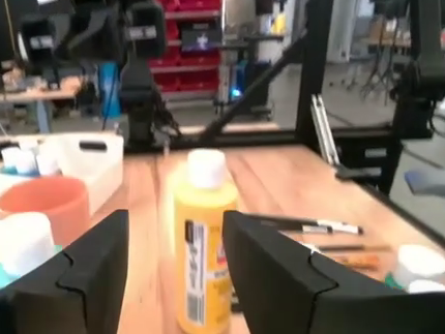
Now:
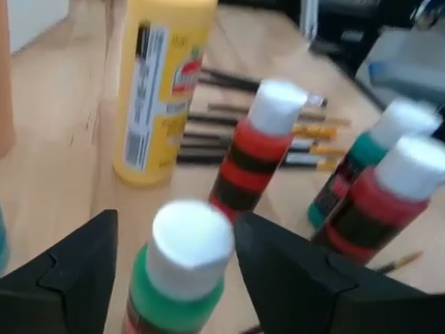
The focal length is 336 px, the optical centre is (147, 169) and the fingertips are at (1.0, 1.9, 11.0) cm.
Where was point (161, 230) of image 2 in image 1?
out of view
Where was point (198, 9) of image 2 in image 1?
[225, 206]
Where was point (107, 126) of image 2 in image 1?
[167, 283]
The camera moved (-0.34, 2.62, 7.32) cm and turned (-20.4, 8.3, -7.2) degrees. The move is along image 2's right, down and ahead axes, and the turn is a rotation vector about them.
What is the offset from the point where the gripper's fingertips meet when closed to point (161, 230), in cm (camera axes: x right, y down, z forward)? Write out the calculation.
In image 1: out of view, so can't triangulate
Estimated depth ~ 10.6 cm
Right of the camera = (x - centre x) * depth / focal length = (161 - 147) * 10.6 / 336 = 0.4 cm
Down from the camera = (y - centre y) * depth / focal length = (230 - 169) * 10.6 / 336 = 1.9 cm
Offset = (right, down, depth) - fingertips = (0.4, 1.9, 10.6) - (1.0, 1.9, 11.0) = (-0.6, 0.0, -0.4) cm
Between the fingers? yes
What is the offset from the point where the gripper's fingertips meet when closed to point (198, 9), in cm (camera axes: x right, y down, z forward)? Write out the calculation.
In image 1: (225, 206)
Lens distortion: small
Corrected for the turn = (225, 206) rotated by (20.4, -8.3, 7.2) degrees = (178, 92)
Disparity in y = 92 - 9 = 83 px
Pixels from centre = 92 - 169 = -77 px
Depth = (focal length * move down - pixels from centre * move ahead) / disparity = (336 * 2.62 - (-77) * 7.32) / 83 = (880.32 - (-563.64)) / 83 = 1443.96 / 83 = 17.4 cm
Right of the camera = (x - centre x) * depth / focal length = (198 - 147) * 17.4 / 336 = 2.6 cm
Down from the camera = (y - centre y) * depth / focal length = (9 - 169) * 17.4 / 336 = -8.3 cm
Offset = (right, down, depth) - fingertips = (2.6, -8.3, 17.4) - (1.0, 1.9, 11.0) = (1.6, -10.2, 6.4) cm
Between the fingers? no
